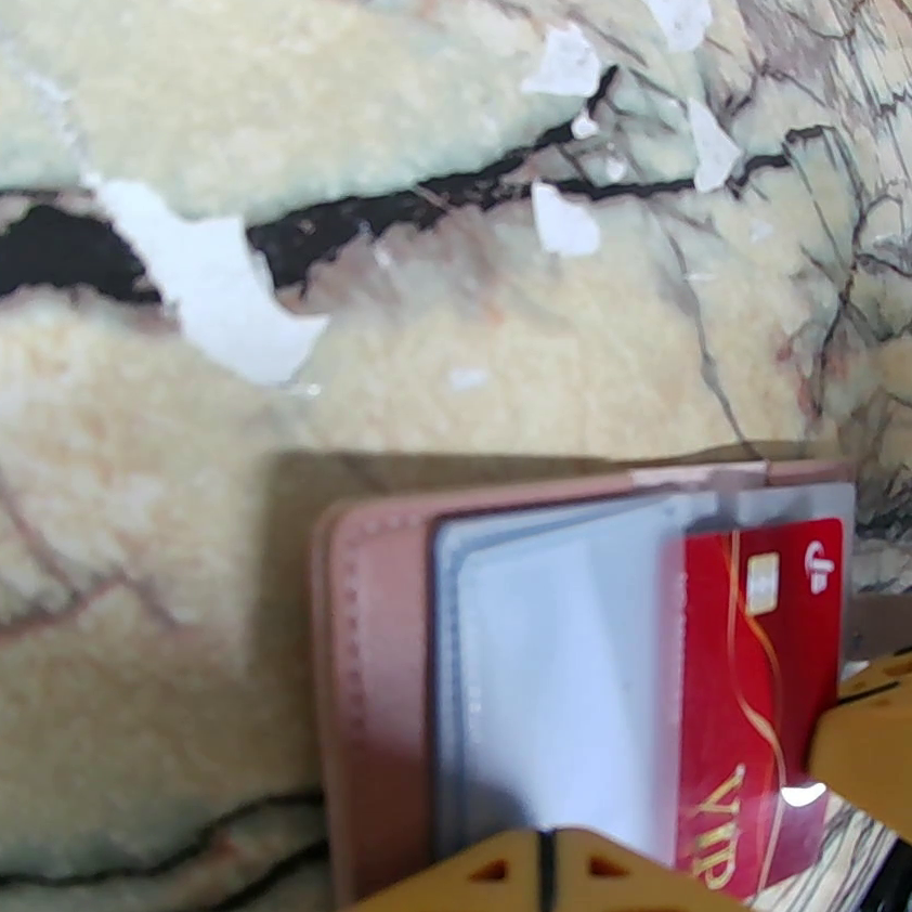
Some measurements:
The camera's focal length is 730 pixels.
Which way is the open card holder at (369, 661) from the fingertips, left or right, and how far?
14 millimeters to the left
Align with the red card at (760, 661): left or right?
right
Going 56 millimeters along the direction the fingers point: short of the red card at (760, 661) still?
nope
